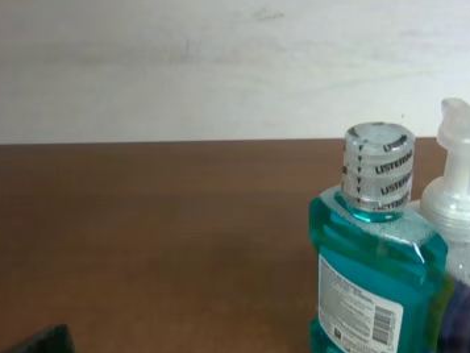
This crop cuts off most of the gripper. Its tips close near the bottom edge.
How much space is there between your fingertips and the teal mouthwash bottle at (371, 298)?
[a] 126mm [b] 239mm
a
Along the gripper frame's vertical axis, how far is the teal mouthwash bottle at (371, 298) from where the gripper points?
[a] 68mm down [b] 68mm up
a
